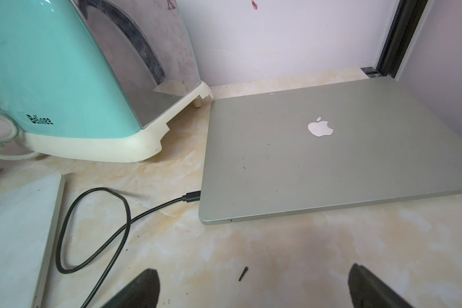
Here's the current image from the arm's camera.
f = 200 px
- How far must the arm move sideways so the gripper is aligned with the mint-green toaster located at (56, 74) in cm?
- 19.2 centimetres left
- am i left of the silver laptop located at (328, 170)
Return a boolean.
- true
- From the fingertips, how far forward (along the gripper axis) is the silver laptop located at (328, 170) in cm?
- roughly 14.8 centimetres
